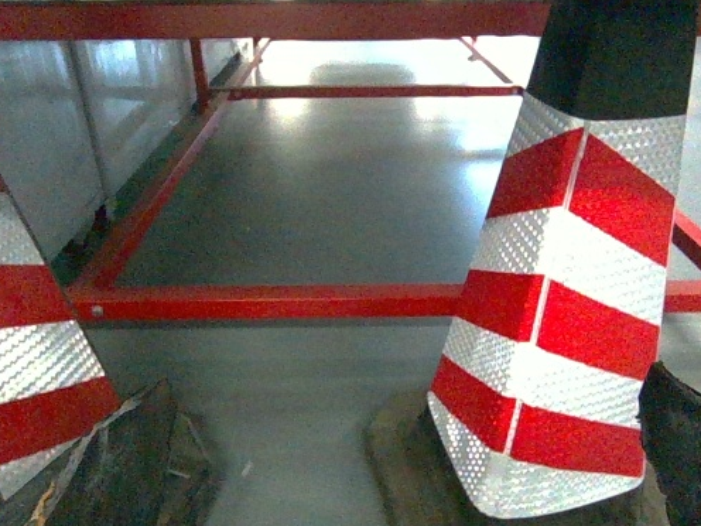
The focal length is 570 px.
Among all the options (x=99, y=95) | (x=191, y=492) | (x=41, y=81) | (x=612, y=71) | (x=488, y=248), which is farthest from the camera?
(x=99, y=95)

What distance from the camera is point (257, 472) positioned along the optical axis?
2.443 feet

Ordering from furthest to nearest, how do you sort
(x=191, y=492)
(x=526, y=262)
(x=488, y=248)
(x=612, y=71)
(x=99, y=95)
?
(x=99, y=95)
(x=191, y=492)
(x=488, y=248)
(x=526, y=262)
(x=612, y=71)

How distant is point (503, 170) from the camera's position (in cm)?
54.2

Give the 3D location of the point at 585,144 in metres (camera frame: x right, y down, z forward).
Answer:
(0.181, -0.091, 0.440)

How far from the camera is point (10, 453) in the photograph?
48.2 centimetres

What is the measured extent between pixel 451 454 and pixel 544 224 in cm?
30.6

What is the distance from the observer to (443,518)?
0.658 meters

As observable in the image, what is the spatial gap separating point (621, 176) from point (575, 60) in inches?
3.84

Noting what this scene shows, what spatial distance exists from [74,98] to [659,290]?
42.52 inches

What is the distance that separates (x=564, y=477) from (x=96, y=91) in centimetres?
114.1

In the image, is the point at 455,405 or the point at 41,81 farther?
the point at 41,81

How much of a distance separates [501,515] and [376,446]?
8.47 inches

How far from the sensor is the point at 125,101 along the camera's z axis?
4.477 feet

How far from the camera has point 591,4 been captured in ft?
1.375

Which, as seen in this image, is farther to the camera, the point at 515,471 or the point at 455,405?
the point at 455,405

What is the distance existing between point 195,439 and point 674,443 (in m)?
0.715

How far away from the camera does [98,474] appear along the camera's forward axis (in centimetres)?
7.5

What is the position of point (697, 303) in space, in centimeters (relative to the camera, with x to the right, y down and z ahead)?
(52.9, 6.2, 86.0)

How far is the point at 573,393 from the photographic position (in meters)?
0.531

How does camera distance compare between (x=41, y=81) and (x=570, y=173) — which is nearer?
(x=570, y=173)

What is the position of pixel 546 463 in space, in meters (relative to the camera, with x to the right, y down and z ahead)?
(0.194, 0.199, 0.558)

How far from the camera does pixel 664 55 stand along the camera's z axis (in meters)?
0.427
